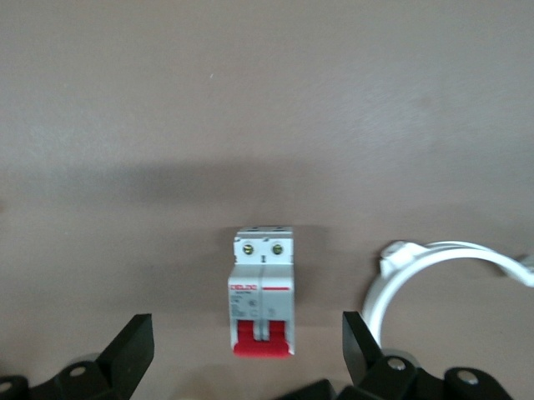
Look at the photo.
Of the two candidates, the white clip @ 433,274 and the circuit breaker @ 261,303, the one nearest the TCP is the circuit breaker.
